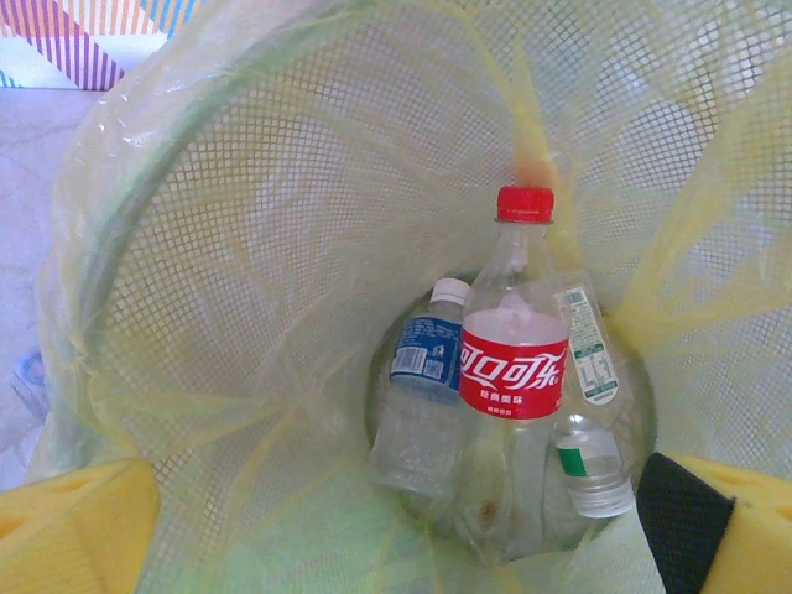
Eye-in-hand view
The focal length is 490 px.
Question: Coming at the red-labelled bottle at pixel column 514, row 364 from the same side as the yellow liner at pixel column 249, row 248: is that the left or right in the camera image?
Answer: left

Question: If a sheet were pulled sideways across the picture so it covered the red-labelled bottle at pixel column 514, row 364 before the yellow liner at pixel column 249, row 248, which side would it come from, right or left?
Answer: right

